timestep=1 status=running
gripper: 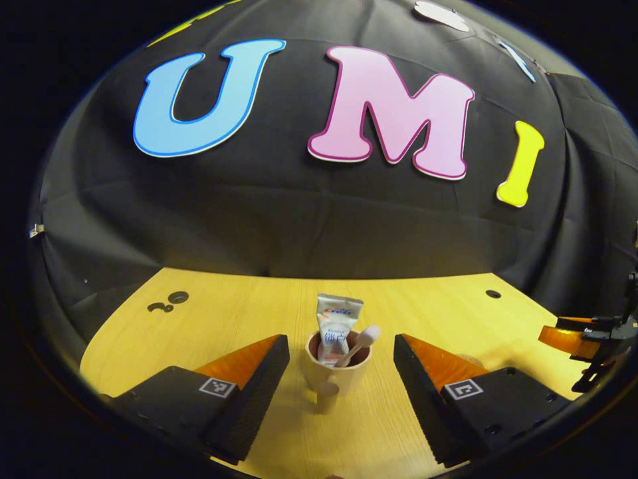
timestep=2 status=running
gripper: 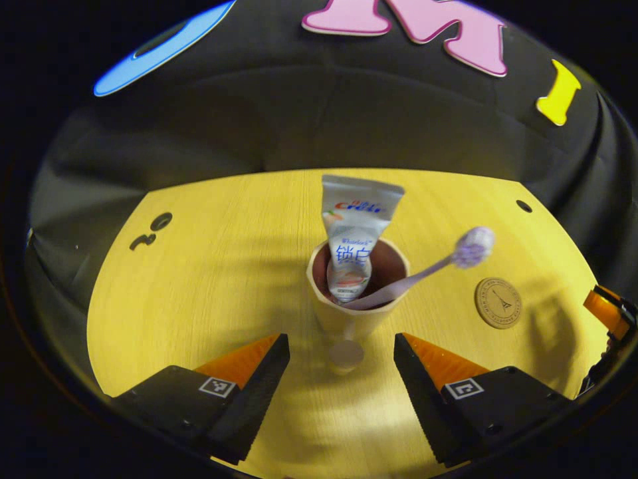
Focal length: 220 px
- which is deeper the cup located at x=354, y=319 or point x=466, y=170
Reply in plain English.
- Of the cup located at x=354, y=319 and point x=466, y=170, the one farther from the camera is point x=466, y=170.
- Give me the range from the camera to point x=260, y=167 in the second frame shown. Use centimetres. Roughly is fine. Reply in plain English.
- Point x=260, y=167 in the second frame shown lies at roughly 38 cm from the camera.
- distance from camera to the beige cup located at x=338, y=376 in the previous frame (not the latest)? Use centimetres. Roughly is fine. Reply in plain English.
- The z-distance from the camera to the beige cup located at x=338, y=376 in the previous frame (not the latest) is 18 cm.
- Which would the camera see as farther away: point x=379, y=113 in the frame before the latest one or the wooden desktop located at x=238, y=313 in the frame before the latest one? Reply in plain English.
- Between point x=379, y=113 in the frame before the latest one and the wooden desktop located at x=238, y=313 in the frame before the latest one, the object deeper in the scene is the wooden desktop located at x=238, y=313 in the frame before the latest one.
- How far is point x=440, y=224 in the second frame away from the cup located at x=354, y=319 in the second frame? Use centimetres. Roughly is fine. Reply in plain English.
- Straight-line distance, point x=440, y=224 in the second frame to the cup located at x=354, y=319 in the second frame: 26 cm.
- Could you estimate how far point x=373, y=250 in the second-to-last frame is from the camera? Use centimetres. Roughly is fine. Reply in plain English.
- The scene depth at point x=373, y=250 in the second-to-last frame is 47 cm.
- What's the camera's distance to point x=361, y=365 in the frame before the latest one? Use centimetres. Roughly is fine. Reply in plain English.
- Point x=361, y=365 in the frame before the latest one lies at roughly 18 cm from the camera.
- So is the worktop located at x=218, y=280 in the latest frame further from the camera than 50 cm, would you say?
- No.
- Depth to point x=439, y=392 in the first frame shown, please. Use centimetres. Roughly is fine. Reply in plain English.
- The depth of point x=439, y=392 in the first frame shown is 6 cm.
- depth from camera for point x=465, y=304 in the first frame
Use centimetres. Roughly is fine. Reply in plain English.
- Seen from the camera, point x=465, y=304 in the first frame lies at a depth of 41 cm.
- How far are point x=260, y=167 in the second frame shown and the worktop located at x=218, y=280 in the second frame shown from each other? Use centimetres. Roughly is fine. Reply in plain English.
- The 3D distance between point x=260, y=167 in the second frame shown and the worktop located at x=218, y=280 in the second frame shown comes to 25 cm.
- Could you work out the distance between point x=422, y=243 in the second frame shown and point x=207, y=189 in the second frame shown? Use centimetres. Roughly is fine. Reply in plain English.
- A straight line from point x=422, y=243 in the second frame shown to point x=207, y=189 in the second frame shown would be 42 cm long.
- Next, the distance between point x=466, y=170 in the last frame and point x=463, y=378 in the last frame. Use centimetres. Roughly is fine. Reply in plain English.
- Measured in 3D, the distance from point x=466, y=170 in the last frame to point x=463, y=378 in the last frame is 51 cm.
